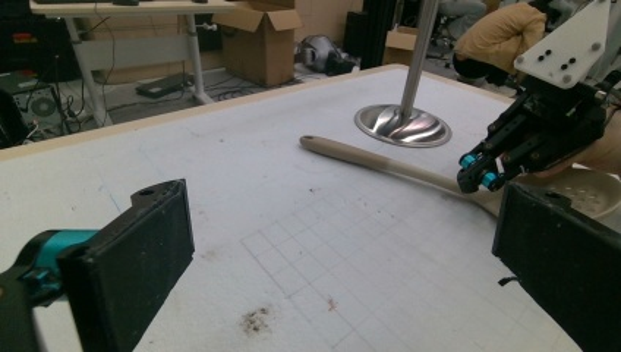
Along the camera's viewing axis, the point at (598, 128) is 27.1 cm out.
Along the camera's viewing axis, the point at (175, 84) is 224.4 cm out.
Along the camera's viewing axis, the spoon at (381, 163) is 38.0 cm out.
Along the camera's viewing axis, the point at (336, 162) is 40.0 cm out.
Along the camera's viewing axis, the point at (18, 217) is 28.4 cm out.
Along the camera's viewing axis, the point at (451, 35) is 360.6 cm out.
